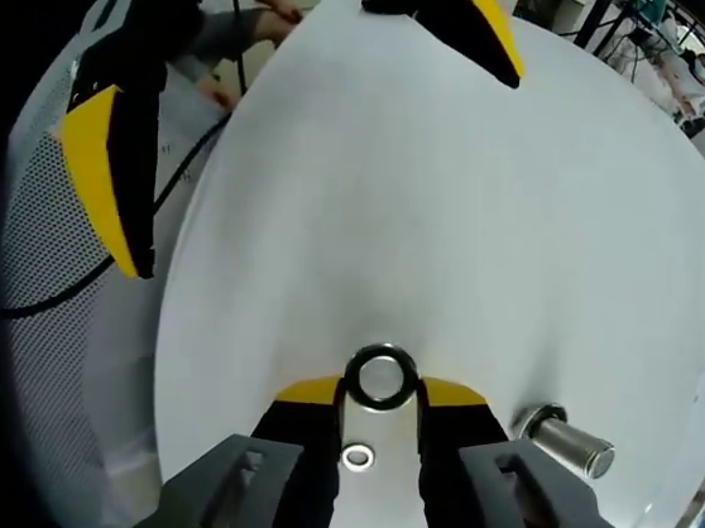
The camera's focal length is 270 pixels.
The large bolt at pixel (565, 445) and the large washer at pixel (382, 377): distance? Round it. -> Approx. 10 cm.
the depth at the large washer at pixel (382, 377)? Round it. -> Approx. 13 cm.
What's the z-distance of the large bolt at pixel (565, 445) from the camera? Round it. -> Approx. 7 cm.
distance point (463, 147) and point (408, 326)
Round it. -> Approx. 12 cm.
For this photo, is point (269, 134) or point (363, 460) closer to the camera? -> Point (363, 460).
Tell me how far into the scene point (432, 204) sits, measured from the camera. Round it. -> Approx. 14 cm.
